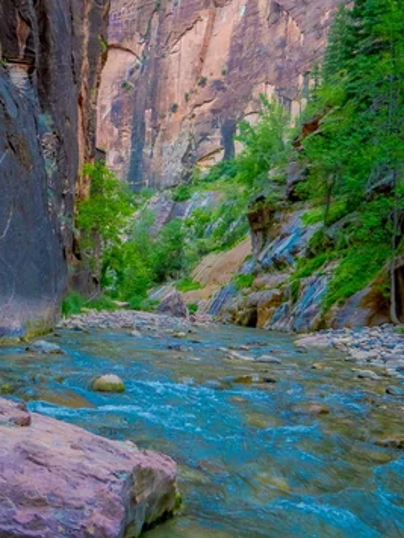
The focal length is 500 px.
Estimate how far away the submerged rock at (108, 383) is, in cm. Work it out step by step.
Opposite edges: (91, 384), (124, 384)
True span ≈ 31.0 cm
Span in the image = 124 - 91 = 33 px
Distance = focal length * true span / span in the image = 500 * 31.0 / 33 = 469.7 cm
